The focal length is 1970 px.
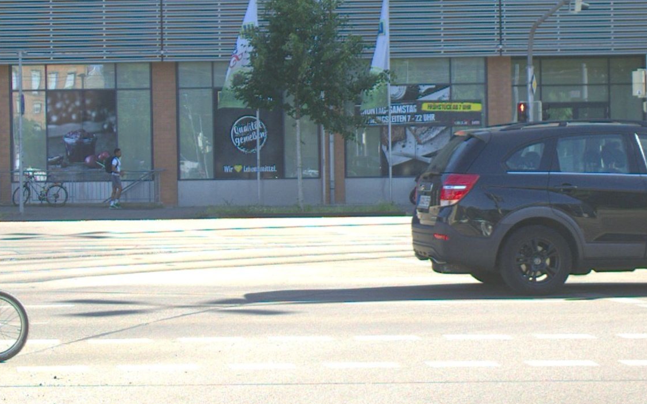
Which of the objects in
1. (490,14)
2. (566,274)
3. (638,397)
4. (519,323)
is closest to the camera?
(638,397)

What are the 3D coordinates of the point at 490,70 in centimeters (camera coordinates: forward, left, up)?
(6305, -533, 416)

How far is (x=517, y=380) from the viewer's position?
1278 cm

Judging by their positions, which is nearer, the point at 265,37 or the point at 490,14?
the point at 265,37

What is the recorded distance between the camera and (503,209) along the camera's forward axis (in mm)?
19208

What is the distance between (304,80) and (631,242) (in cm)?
3489

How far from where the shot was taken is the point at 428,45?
62.4 m

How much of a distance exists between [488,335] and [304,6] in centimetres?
3820

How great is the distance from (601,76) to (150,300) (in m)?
47.9

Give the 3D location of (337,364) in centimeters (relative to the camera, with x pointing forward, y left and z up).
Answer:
(1351, -9, -111)

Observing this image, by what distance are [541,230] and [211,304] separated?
3.53m

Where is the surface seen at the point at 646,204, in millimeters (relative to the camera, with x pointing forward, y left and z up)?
(19483, -3168, -22)

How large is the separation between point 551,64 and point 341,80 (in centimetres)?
1347

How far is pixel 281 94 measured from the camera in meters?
54.6

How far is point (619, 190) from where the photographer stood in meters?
19.4

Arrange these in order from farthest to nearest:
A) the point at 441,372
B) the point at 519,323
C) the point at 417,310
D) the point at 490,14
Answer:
the point at 490,14 > the point at 417,310 > the point at 519,323 > the point at 441,372

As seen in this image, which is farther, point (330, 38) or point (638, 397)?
point (330, 38)

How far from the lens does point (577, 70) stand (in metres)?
65.2

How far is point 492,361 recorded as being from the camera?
13902mm

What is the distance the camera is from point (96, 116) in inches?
2484

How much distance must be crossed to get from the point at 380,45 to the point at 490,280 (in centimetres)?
3464

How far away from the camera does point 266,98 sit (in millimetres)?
53960
